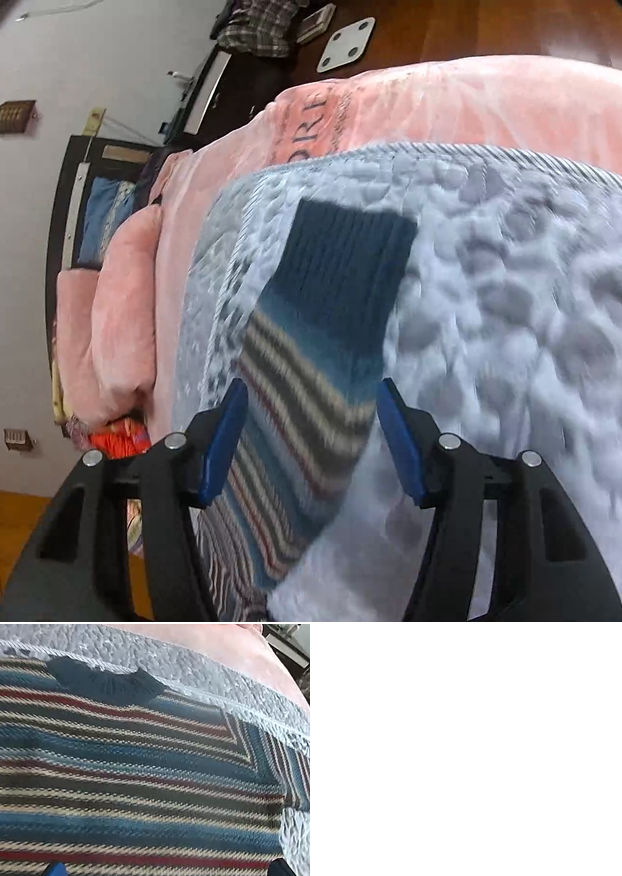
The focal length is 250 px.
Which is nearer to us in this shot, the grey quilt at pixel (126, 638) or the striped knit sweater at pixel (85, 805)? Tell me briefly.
That's the striped knit sweater.
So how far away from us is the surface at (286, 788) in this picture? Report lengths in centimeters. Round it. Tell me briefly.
Around 40 centimeters.
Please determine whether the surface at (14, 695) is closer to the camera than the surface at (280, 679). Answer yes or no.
Yes.
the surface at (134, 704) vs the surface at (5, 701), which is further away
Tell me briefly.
The surface at (134, 704) lies farther out.
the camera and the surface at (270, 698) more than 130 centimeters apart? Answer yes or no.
No.
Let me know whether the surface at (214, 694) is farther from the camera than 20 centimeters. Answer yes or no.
Yes.
